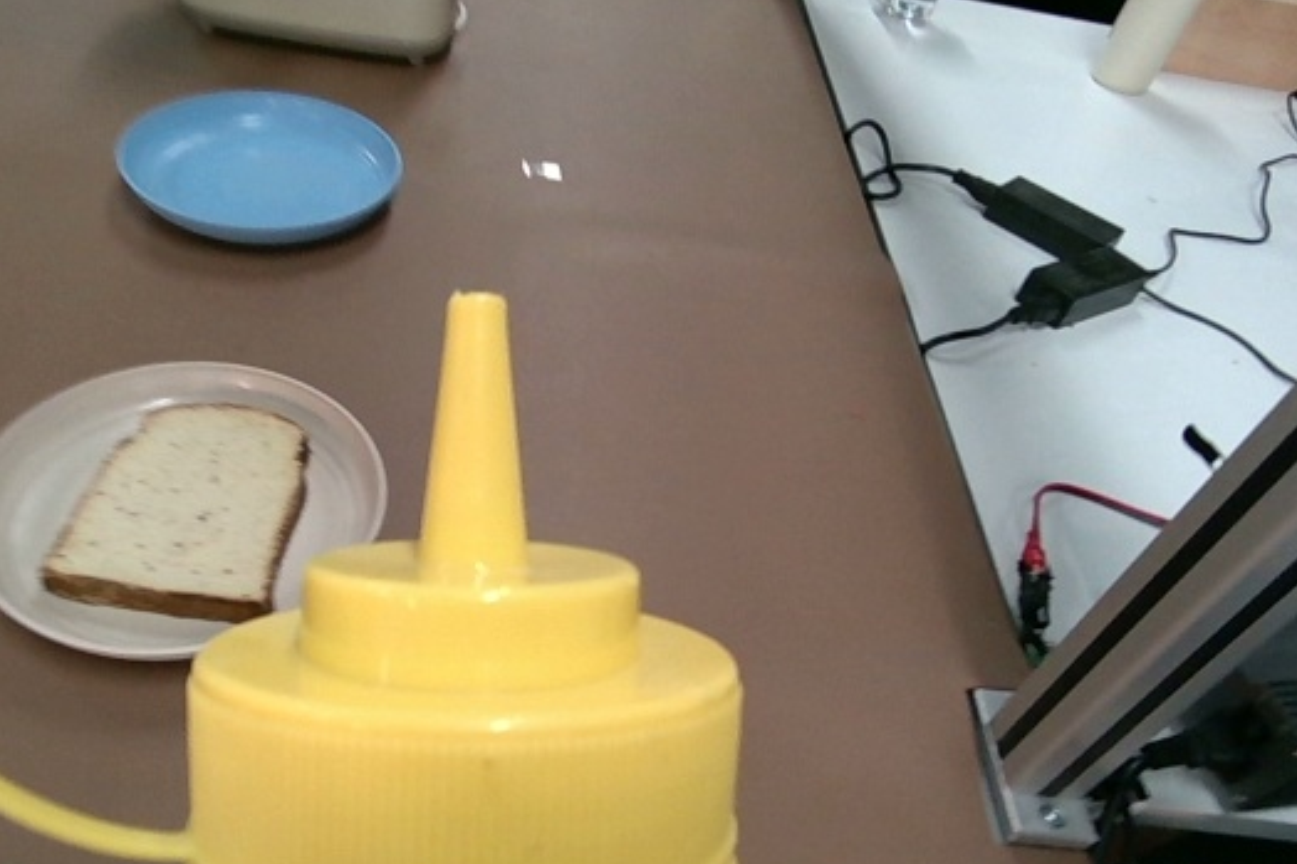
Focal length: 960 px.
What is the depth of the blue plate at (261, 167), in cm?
66.4
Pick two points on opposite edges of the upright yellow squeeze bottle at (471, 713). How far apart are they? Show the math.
Physical size ≈ 5.2 cm
Opposite edges: (187, 711), (741, 716)
Apparent size = sqrt((741 - 187)^2 + (716 - 711)^2) = 554 px
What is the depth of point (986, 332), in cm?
72.6
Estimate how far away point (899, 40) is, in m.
1.124
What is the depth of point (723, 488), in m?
0.568
